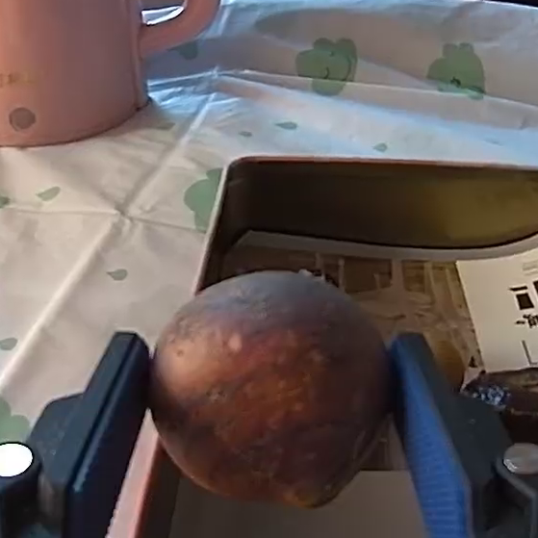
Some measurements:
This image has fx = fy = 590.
would the pink kettle travel farther from the camera or closer to it on its way to the dark brown wrinkled fruit @ (x=269, y=379)?
Options: farther | closer
Answer: closer
The dark brown wrinkled fruit @ (x=269, y=379) remains still. In the picture, must the pink kettle travel down or up to get to it?
Options: down | up
Answer: down
What horizontal direction, left or right, takes the pink kettle to the dark brown wrinkled fruit @ (x=269, y=379) in this picture?
Options: left | right
Answer: right
Would the dark brown wrinkled fruit @ (x=269, y=379) be too wide to fit between fingers spread 7 cm apart?
Options: Yes | No
Answer: No
